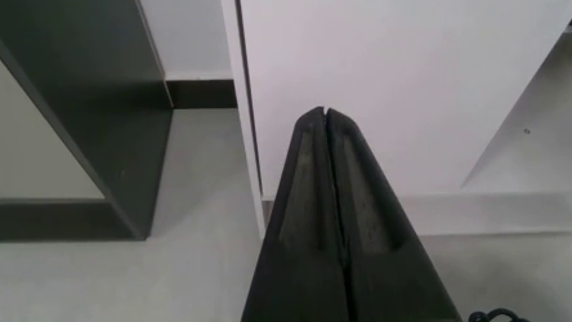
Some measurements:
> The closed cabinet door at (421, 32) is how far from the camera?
I'd say 29.2 centimeters.
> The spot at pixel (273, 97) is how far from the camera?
Approximately 34.7 centimeters.
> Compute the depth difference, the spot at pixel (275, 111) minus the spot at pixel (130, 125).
I'd say -18.1 centimeters.
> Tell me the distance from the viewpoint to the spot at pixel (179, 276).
Looks like 57.9 centimeters.
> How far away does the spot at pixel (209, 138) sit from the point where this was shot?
Estimated at 70.2 centimeters.
